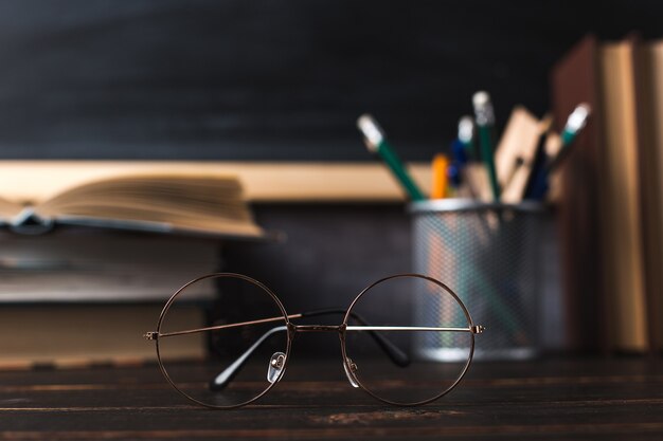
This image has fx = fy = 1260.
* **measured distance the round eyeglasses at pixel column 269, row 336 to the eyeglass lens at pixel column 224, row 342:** 29 mm
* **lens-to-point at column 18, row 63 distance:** 783 mm
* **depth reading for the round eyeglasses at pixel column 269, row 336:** 511 mm
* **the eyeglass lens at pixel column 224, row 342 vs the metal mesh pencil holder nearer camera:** The eyeglass lens
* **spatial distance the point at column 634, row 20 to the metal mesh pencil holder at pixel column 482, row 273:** 228 mm
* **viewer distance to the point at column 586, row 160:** 733 mm
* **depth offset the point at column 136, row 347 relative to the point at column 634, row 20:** -145 mm
